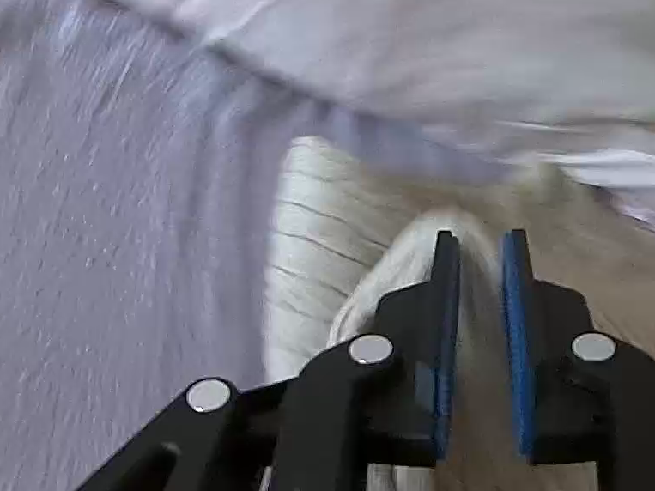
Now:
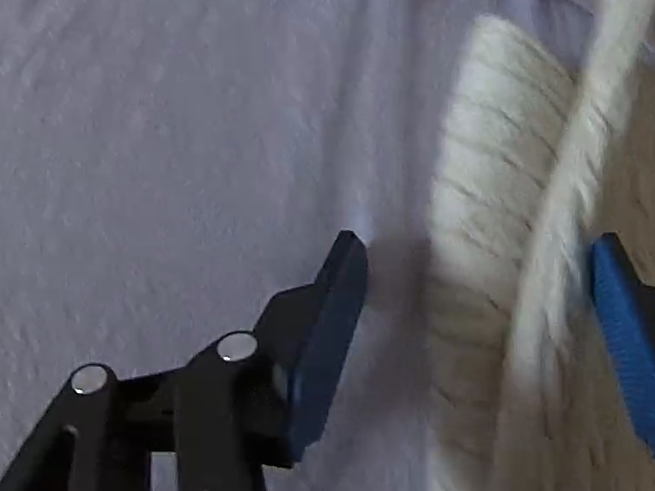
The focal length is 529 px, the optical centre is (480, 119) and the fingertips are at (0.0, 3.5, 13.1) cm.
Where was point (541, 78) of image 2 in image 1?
[348, 180]
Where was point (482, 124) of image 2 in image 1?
[301, 222]
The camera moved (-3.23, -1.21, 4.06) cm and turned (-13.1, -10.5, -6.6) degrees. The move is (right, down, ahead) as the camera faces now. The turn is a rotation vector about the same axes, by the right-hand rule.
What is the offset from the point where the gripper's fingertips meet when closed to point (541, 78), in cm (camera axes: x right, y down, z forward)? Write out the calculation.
In image 1: (348, 180)
Lens distortion: small
Corrected for the turn = (348, 180) rotated by (13.1, 10.5, 6.6) degrees = (449, 49)
Parallax in x = 449 - 541 = -92 px
Pixels from centre = 449 - 480 = -31 px
Depth = (focal length × move right - pixels from centre × move ahead) / parallax = (529 × (-3.23) - (-31) × 4.06) / (-92) = (-1708.67 - (-125.86)) / (-92) = -1582.81 / (-92) = 17.2 cm
Right of the camera = (x - centre x) × depth / focal length = (541 - 480) × 17.2 / 529 = 2.0 cm
Down from the camera = (y - centre y) × depth / focal length = (78 - 119) × 17.2 / 529 = -1.3 cm
Offset = (right, down, depth) - fingertips = (2.0, -1.3, 17.2) - (0.0, 3.5, 13.1) = (2.0, -4.8, 4.1) cm
If I closed now, would that point be between the fingertips? no
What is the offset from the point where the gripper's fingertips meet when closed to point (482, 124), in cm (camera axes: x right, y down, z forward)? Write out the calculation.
In image 1: (301, 222)
Lens distortion: too large to triangulate
Depth by eye ≈ 15.2 cm
Right of the camera = (x - centre x) × depth / focal length = (482 - 480) × 15.2 / 529 = 0.1 cm
Down from the camera = (y - centre y) × depth / focal length = (124 - 119) × 15.2 / 529 = 0.1 cm
Offset = (right, down, depth) - fingertips = (0.1, 0.1, 15.2) - (0.0, 3.5, 13.1) = (0.1, -3.4, 2.1) cm
If I closed now, would that point be between the fingertips? no
